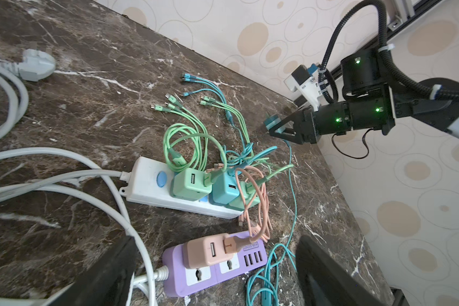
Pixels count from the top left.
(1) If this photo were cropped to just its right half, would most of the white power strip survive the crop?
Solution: no
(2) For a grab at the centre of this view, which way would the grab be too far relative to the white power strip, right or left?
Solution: right
